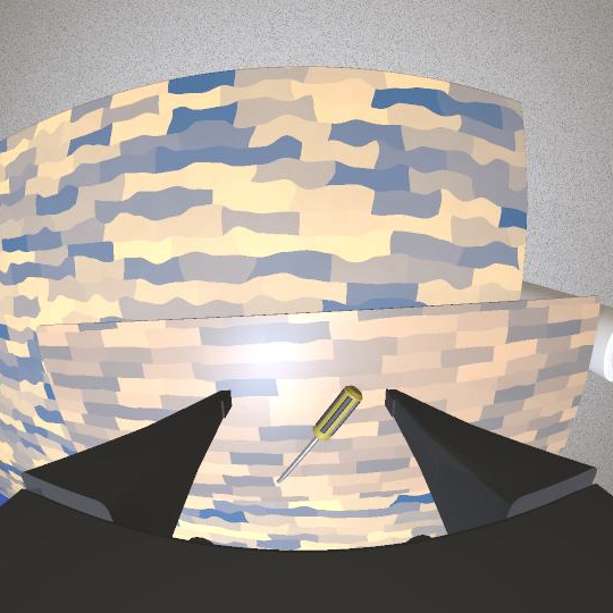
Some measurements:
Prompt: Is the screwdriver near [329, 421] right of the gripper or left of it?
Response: right

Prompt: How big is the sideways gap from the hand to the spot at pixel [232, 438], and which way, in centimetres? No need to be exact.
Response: 8 centimetres left

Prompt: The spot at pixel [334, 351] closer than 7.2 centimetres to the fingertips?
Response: nope

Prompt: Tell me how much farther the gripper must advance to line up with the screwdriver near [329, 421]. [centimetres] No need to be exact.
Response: around 11 centimetres

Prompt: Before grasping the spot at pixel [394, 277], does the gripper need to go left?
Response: nope

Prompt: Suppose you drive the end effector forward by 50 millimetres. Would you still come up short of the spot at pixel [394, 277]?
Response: yep

